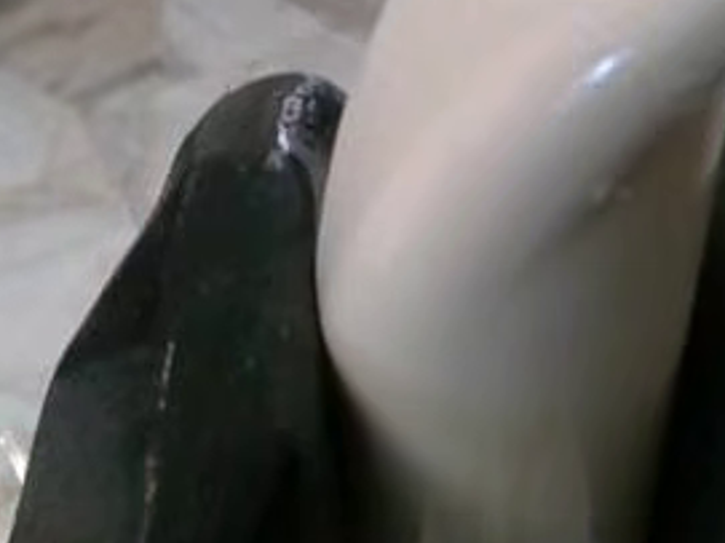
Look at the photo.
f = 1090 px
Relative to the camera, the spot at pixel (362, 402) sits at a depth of 6.4 centimetres.
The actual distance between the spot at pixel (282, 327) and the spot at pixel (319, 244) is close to 0.7 centimetres.
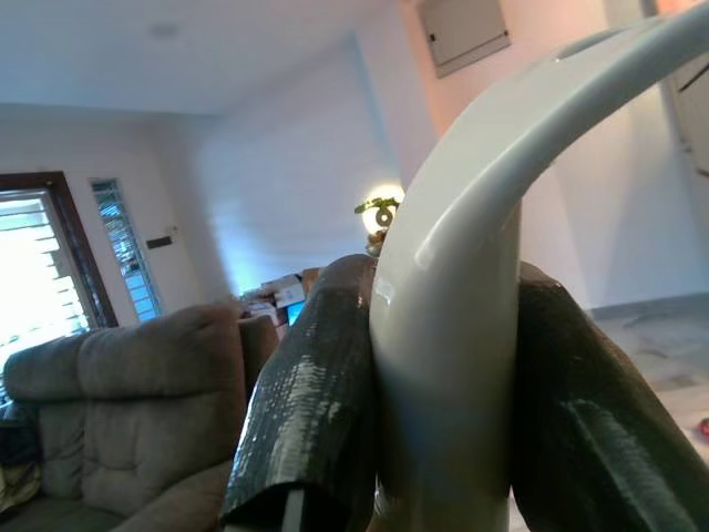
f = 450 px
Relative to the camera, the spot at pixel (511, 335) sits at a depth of 6.0 centimetres.
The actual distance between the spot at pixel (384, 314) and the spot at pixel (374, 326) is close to 0.3 centimetres.
